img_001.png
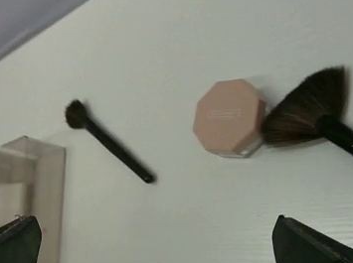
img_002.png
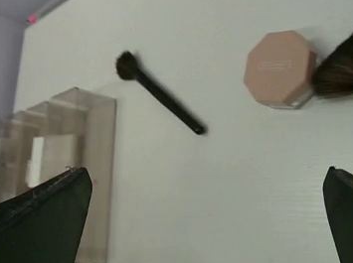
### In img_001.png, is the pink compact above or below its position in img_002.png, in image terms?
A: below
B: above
A: below

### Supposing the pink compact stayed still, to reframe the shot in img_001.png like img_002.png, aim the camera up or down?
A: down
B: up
A: down

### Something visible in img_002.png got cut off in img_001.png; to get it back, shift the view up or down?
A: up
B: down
B: down

